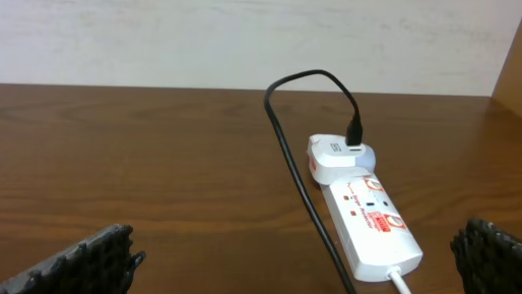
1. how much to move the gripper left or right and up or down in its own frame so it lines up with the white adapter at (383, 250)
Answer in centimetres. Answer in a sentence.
The in-plane displacement from the gripper axis to the white adapter at (383, 250) amounts to 8.2 cm right and 13.7 cm down.
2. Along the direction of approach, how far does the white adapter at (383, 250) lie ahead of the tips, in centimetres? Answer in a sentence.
For the fingertips to be even with the white adapter, the arm must advance 14.4 cm.
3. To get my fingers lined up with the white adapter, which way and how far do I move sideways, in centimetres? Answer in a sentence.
The lateral shift required before the jaws line up with the white adapter is 8.2 cm right.
